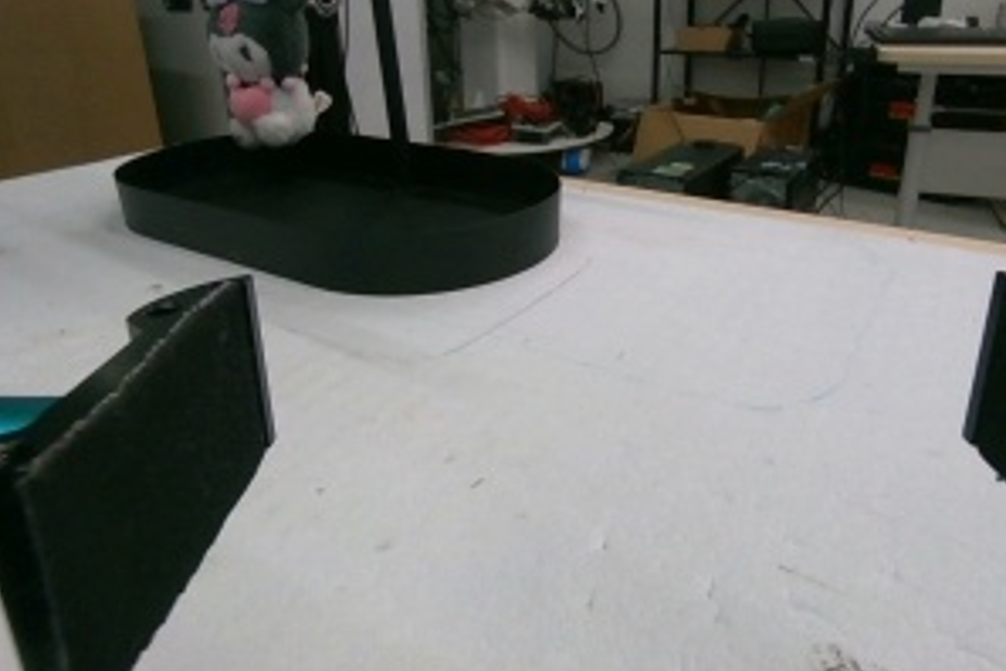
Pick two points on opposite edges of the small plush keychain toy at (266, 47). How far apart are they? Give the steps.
Physical size ≈ 5.8 cm
Opposite edges: (215, 55), (305, 42)
Size in the image = √((305 - 215)² + (55 - 42)²) = 91 px
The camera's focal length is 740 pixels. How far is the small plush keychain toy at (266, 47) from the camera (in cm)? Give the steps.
Depth = focal length · physical size / size in the image = 740 · 5.8 / 91 = 47.2 cm
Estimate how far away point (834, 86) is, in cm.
262.2
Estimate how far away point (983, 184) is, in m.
1.650
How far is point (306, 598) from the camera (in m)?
0.173
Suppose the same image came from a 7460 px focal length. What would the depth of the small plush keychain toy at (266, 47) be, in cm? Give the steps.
Depth = focal length · physical size / size in the image = 7460 · 5.8 / 91 = 475.5 cm
